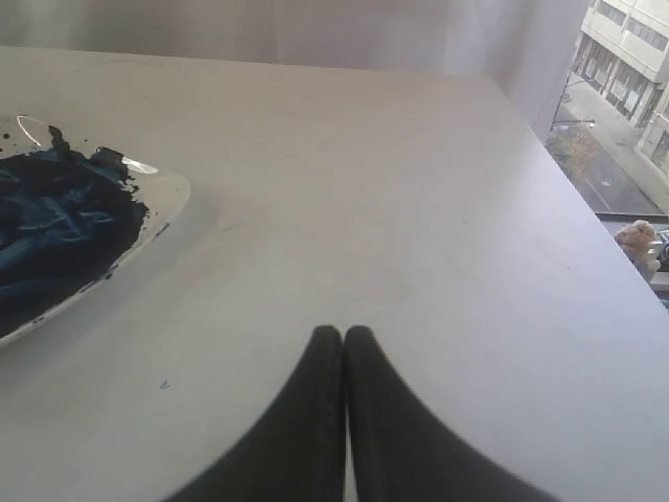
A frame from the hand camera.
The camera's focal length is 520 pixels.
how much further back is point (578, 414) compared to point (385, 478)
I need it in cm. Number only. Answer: 22.5
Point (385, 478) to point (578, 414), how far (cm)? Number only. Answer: 27.0
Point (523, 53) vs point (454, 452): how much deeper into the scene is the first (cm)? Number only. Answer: 67.1
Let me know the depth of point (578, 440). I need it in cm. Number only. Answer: 27.5
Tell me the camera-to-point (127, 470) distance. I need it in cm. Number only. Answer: 24.4
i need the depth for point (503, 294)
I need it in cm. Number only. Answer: 36.0
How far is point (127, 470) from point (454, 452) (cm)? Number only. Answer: 22.4
